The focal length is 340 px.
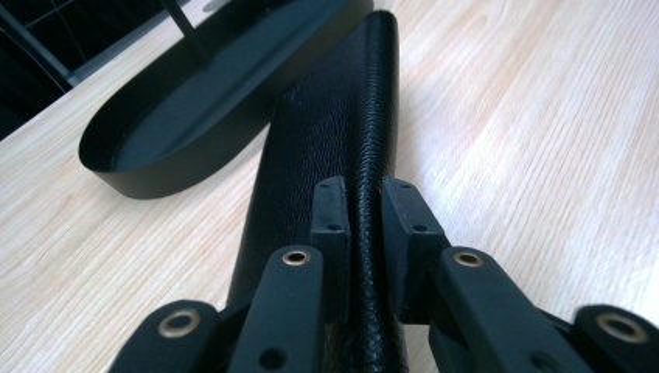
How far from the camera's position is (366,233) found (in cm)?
10.0

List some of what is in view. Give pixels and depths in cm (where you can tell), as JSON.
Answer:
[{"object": "tray wall", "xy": [179, 163], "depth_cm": 21.8}, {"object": "case", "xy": [334, 117]}]

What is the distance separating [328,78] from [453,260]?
158 mm

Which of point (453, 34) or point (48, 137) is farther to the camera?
point (48, 137)

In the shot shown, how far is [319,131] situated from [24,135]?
1.371 ft

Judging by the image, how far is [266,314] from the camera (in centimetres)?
5.6

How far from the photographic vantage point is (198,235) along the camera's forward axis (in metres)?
0.203

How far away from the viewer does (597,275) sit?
12.4cm

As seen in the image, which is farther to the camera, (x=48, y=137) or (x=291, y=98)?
(x=48, y=137)

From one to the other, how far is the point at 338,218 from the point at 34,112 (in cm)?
189.5

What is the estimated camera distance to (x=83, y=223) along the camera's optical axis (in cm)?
24.9

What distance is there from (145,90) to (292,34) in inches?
5.87

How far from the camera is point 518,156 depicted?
166 mm

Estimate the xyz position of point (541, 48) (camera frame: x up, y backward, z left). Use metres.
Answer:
(0.085, -0.206, -0.130)

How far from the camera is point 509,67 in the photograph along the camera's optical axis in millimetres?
205

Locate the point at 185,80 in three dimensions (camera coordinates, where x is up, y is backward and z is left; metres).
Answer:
(0.107, -0.335, 0.144)

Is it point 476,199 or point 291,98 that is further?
point 291,98

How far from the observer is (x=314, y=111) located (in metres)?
0.194
